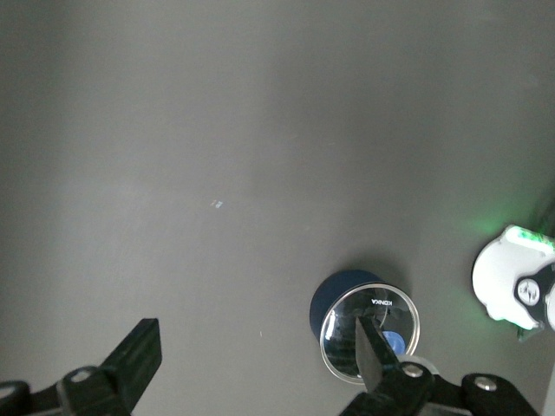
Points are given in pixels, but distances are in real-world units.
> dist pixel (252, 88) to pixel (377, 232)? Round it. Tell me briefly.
They're about 33 centimeters apart.
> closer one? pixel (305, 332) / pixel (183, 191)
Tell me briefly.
Pixel (183, 191) sits closer.
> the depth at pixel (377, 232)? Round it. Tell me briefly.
The camera is 60 centimeters from pixel (377, 232).
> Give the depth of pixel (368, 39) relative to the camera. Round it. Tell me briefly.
Close to 54 centimeters.
